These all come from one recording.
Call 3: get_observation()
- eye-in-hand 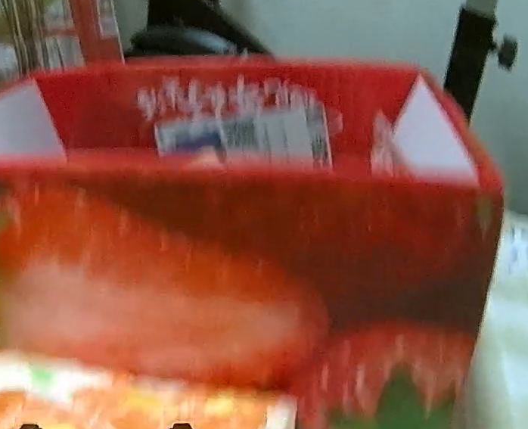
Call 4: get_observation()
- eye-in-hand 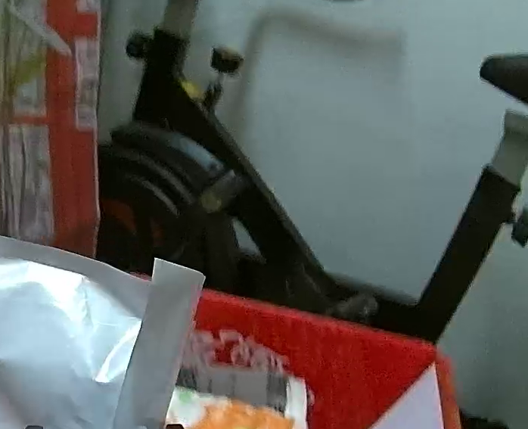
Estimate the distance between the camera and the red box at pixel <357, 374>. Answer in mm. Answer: 277 mm
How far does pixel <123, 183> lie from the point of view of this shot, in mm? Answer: 1018 mm
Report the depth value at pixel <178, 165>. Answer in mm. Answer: 967 mm
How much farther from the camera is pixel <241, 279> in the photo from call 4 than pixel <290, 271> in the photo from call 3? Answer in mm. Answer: 799 mm
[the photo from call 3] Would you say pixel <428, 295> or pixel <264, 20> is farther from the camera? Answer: pixel <264, 20>
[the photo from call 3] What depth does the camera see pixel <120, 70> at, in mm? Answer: 413 mm
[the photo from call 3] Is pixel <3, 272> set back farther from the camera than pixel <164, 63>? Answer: no
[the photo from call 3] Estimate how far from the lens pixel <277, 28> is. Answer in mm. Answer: 1279 mm
